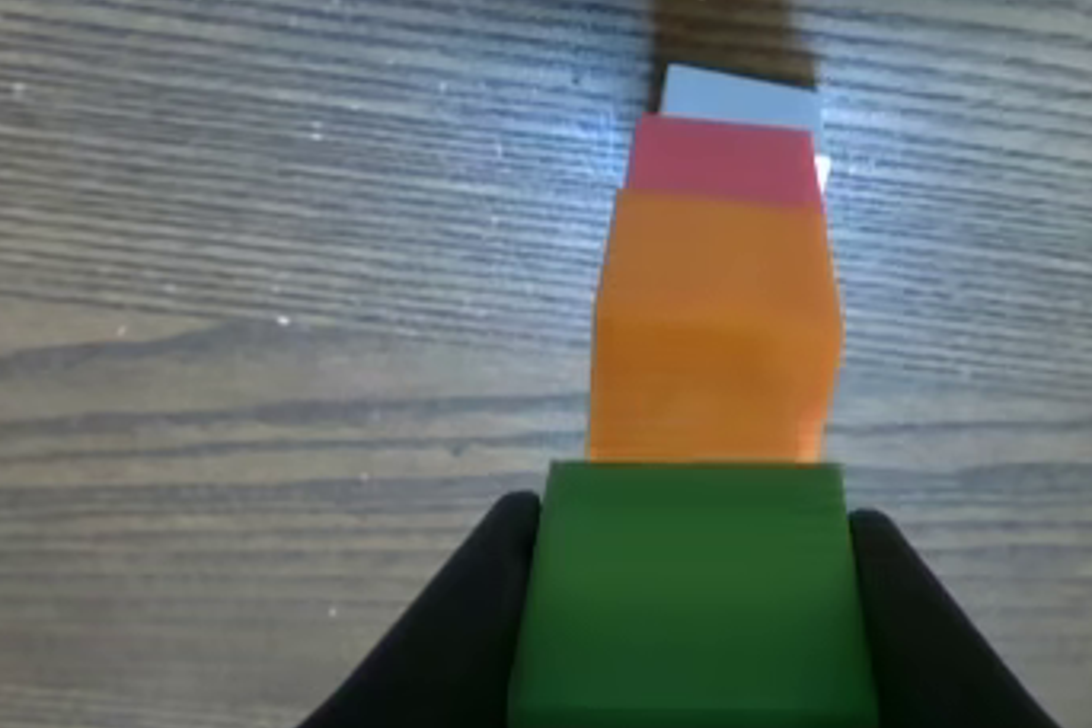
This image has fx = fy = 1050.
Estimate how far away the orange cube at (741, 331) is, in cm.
11.1
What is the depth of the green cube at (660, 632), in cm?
7.7
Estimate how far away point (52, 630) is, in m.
0.248
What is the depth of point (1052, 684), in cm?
25.0
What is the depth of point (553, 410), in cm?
21.1
